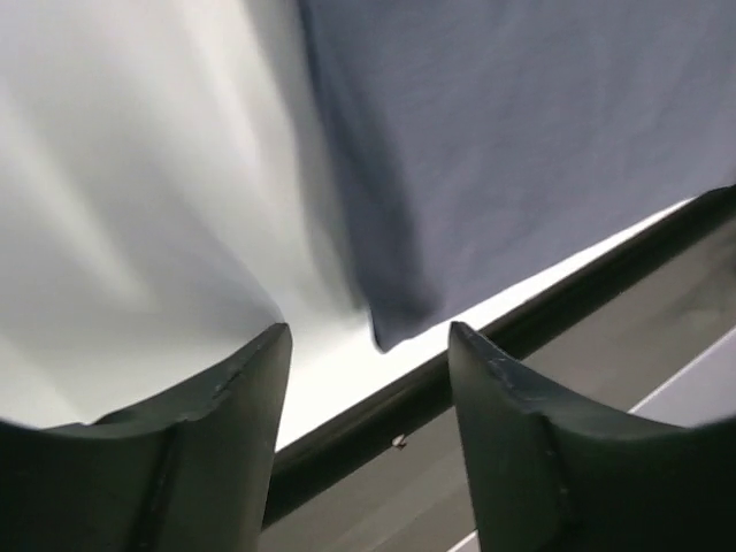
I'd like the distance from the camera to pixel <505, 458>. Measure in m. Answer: 0.085 m
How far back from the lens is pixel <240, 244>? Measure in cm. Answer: 13.2 cm
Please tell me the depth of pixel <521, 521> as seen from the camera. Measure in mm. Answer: 78 mm
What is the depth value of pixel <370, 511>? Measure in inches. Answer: 8.6 in
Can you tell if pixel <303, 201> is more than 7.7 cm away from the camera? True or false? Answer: true
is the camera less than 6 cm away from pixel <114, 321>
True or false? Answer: false
